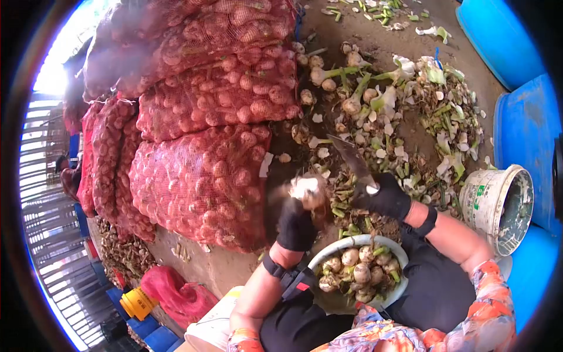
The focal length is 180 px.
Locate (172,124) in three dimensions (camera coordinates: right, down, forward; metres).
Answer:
(-0.406, -0.182, 0.483)

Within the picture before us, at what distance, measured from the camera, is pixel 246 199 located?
0.464 meters

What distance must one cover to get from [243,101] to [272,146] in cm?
17.6

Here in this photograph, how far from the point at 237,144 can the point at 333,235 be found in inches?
15.84

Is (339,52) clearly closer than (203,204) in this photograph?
No

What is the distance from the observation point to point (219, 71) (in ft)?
1.382

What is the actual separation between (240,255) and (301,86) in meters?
0.644

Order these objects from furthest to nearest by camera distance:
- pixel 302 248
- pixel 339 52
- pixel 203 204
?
pixel 339 52, pixel 203 204, pixel 302 248

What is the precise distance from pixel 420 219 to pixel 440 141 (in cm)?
33.6

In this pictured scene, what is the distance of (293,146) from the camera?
548 mm

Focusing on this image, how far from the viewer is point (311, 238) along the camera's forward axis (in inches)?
11.44

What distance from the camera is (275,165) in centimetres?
56.3

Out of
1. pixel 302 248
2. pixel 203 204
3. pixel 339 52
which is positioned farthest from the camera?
pixel 339 52

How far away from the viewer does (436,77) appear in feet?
1.144

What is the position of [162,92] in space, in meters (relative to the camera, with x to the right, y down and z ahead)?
(-0.446, -0.293, 0.437)

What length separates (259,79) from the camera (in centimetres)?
41.7

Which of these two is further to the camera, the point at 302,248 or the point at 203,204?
the point at 203,204

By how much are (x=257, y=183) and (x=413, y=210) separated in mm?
393

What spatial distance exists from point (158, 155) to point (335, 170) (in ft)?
1.961

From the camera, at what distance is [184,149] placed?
0.472m

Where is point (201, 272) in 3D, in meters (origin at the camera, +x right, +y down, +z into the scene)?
(-0.442, 0.453, 0.694)

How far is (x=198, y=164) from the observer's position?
17.61 inches
